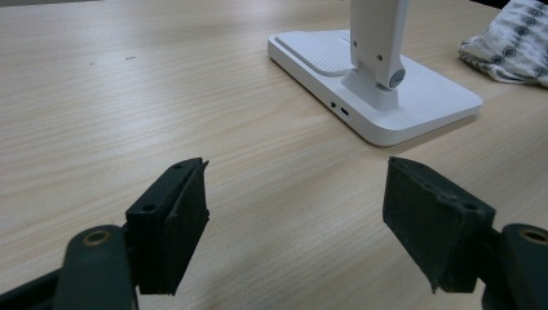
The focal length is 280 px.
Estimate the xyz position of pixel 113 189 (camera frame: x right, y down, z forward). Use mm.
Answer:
(-88, 19, 153)

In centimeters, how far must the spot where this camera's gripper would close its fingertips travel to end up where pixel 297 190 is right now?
5.0

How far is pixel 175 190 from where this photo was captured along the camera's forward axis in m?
0.077

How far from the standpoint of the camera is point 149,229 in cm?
6.6

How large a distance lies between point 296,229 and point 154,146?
105 millimetres

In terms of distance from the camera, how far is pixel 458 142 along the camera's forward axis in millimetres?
205

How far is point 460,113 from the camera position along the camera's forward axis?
0.696ft

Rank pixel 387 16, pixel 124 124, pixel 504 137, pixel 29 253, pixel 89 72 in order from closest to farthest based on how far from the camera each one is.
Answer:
pixel 29 253, pixel 387 16, pixel 124 124, pixel 504 137, pixel 89 72

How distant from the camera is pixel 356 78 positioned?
0.207 meters

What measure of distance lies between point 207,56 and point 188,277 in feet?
0.727

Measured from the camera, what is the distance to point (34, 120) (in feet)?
0.622

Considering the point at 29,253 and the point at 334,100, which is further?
the point at 334,100

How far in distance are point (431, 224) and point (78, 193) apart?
16.5 centimetres

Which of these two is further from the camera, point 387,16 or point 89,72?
point 89,72

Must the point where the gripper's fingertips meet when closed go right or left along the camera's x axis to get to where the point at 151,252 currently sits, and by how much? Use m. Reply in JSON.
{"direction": "left", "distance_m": 0.039}

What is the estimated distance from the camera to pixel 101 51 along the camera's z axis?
0.897 ft

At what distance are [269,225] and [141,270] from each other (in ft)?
0.264

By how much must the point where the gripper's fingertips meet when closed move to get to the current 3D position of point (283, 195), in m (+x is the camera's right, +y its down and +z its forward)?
(-0.004, 0.015, 0.045)

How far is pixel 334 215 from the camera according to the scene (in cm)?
15.1

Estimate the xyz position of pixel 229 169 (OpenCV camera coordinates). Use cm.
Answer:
(-2.7, 0.9, 16.9)

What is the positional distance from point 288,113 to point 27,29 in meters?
0.305

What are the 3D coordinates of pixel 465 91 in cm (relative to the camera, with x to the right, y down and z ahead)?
(16.3, -5.5, 23.6)

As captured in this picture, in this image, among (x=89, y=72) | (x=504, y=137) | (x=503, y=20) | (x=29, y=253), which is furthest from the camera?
(x=503, y=20)

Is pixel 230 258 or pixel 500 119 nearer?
pixel 230 258

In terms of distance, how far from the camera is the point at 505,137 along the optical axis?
0.701ft

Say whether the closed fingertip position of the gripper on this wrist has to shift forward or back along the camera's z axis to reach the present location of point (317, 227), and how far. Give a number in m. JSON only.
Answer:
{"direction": "forward", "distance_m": 0.031}

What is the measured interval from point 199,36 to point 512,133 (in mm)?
310
